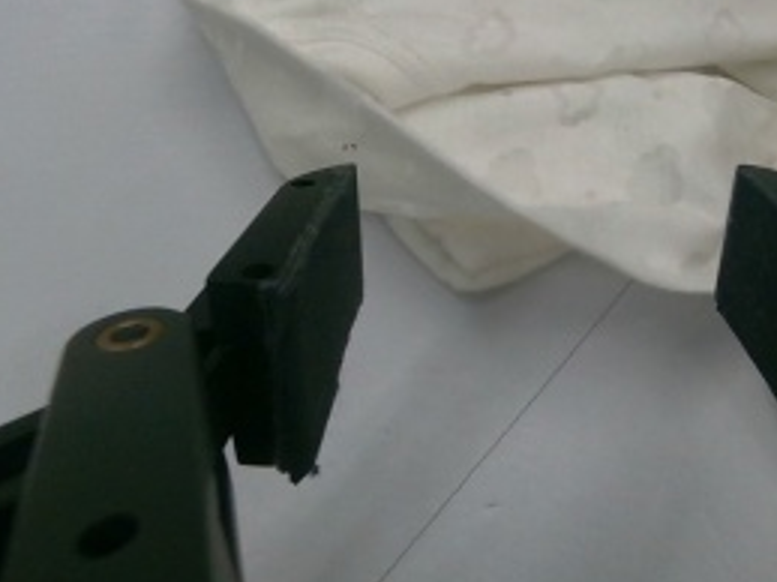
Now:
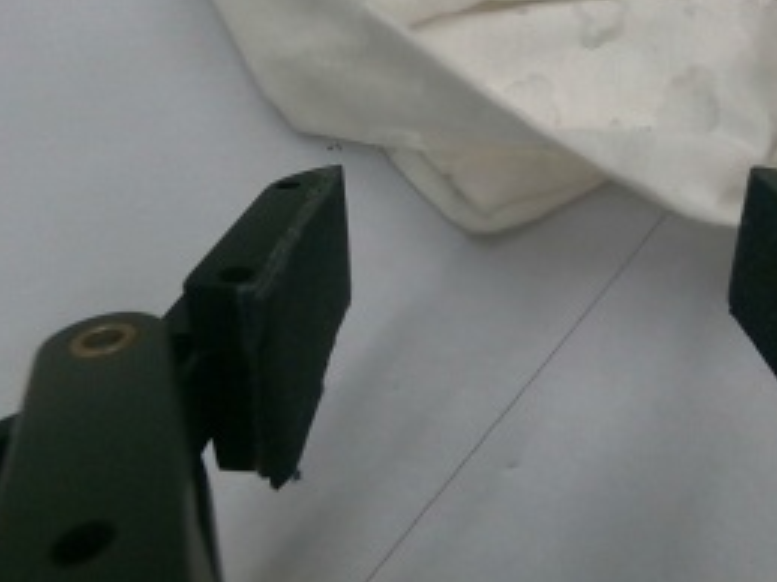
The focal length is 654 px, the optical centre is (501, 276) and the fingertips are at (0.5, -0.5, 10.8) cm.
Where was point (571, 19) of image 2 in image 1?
[551, 101]
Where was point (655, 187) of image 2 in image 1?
[619, 257]
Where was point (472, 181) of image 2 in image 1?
[459, 245]
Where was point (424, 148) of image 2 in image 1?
[416, 216]
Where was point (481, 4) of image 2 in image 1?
[470, 87]
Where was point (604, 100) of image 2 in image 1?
[579, 173]
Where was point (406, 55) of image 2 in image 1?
[397, 139]
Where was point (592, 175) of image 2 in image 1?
[561, 245]
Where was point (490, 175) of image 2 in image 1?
[475, 240]
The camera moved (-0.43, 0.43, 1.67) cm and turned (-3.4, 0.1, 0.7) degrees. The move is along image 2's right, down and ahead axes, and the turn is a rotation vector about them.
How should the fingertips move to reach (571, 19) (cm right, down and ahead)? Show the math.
Match in image 1: (551, 101)
Lens distortion: small
Corrected for the turn = (551, 101) rotated by (3.4, -0.1, -0.7) degrees = (548, 58)
Disparity in y = 58 - 19 = 39 px
Pixels from centre = 58 - 276 = -218 px
Depth = (focal length * move down - pixels from centre * move ahead) / disparity = (654 * 0.43 - (-218) * 1.67) / 39 = (281.22 - (-364.06)) / 39 = 645.28 / 39 = 16.5 cm
Right of the camera = (x - centre x) * depth / focal length = (571 - 501) * 16.5 / 654 = 1.8 cm
Down from the camera = (y - centre y) * depth / focal length = (19 - 276) * 16.5 / 654 = -6.5 cm
Offset = (right, down, depth) - fingertips = (1.8, -6.5, 16.5) - (0.5, -0.5, 10.8) = (1.3, -6.0, 5.7) cm
Between the fingers? no
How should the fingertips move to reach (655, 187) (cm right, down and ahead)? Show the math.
Match in image 1: (619, 257)
Lens distortion: small
Corrected for the turn = (619, 257) rotated by (3.4, -0.1, -0.7) degrees = (618, 217)
Disparity in x = 618 - 655 = -37 px
Pixels from centre = 618 - 501 = 117 px
Depth = (focal length * move right - pixels from centre * move ahead) / disparity = (654 * (-0.43) - 117 * 1.67) / (-37) = (-281.22 - 195.39) / (-37) = -476.61 / (-37) = 12.9 cm
Right of the camera = (x - centre x) * depth / focal length = (655 - 501) * 12.9 / 654 = 3.0 cm
Down from the camera = (y - centre y) * depth / focal length = (187 - 276) * 12.9 / 654 = -1.8 cm
Offset = (right, down, depth) - fingertips = (3.0, -1.8, 12.9) - (0.5, -0.5, 10.8) = (2.5, -1.3, 2.1) cm
Between the fingers? no
